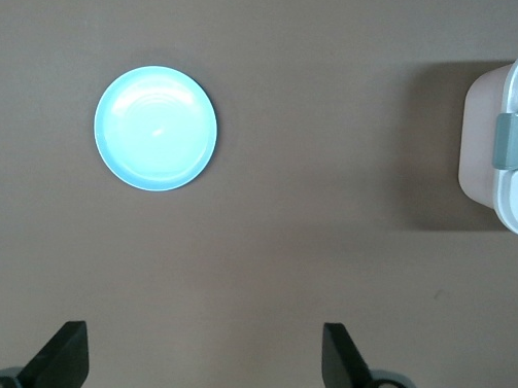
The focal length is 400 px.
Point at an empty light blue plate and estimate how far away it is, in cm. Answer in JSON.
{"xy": [156, 129], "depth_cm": 61.1}
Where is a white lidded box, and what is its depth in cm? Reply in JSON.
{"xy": [516, 150], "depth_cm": 45.3}
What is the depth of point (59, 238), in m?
0.649
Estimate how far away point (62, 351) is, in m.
0.129
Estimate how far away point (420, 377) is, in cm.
67.4
